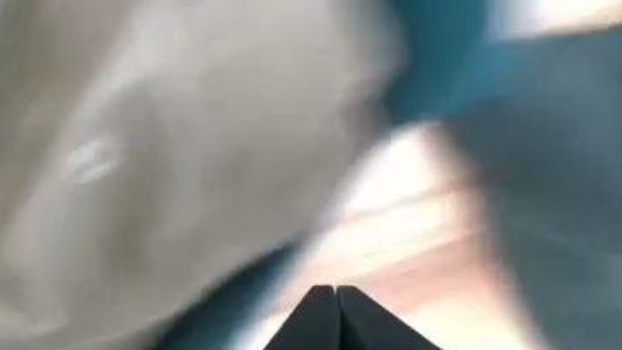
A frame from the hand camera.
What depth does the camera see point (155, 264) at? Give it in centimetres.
21.5
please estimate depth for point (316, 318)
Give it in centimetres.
8.8
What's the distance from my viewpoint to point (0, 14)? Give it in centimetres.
20.1
